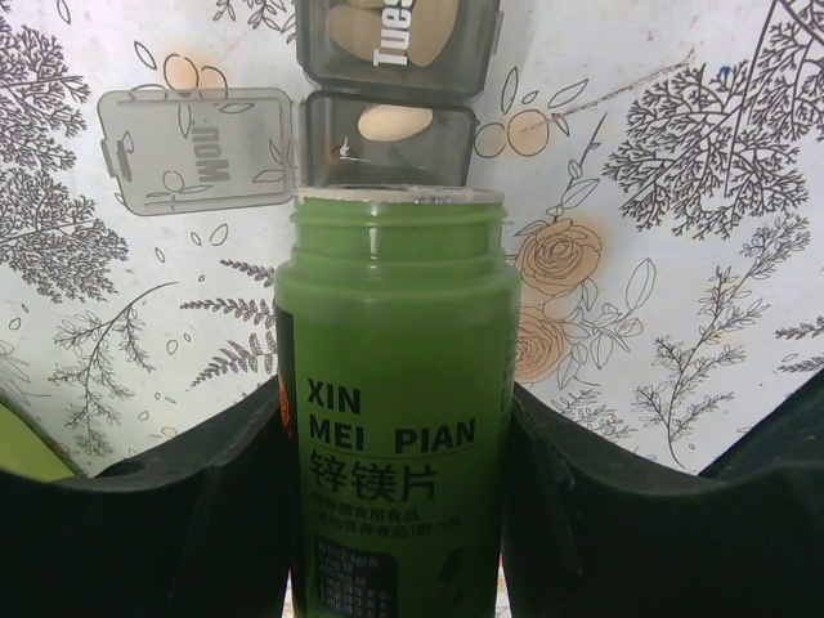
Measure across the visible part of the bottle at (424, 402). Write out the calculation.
Physical size ~ 4.5 cm
Endpoints: (281, 402), (510, 402)
Size in the image = 510 - 281 = 229 px
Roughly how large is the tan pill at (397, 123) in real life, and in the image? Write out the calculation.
Physical size ~ 1.8 cm
Endpoints: (358, 123), (430, 123)
Size in the image = 430 - 358 = 72 px
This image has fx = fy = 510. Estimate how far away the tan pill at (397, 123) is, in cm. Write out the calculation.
Distance from the camera = focal length * physical size / size in the image = 510 * 1.8 / 72 = 12.8 cm
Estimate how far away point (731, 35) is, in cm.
11.6
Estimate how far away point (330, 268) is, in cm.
8.5
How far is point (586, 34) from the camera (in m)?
0.118
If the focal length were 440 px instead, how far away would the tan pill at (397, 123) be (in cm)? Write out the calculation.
Distance from the camera = focal length * physical size / size in the image = 440 * 1.8 / 72 = 11.0 cm
